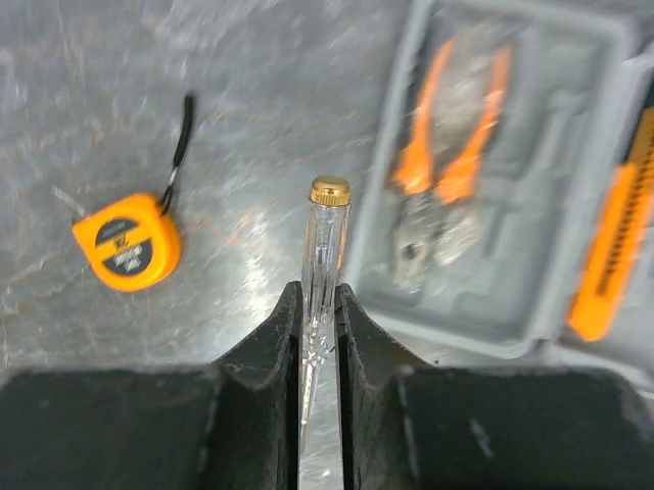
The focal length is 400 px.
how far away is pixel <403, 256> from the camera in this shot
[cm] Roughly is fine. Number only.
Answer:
25
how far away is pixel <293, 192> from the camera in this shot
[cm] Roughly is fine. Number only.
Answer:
27
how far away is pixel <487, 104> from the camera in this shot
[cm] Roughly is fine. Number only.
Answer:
22
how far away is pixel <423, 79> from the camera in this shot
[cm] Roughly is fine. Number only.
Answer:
23
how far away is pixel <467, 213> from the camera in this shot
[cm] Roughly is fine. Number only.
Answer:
24
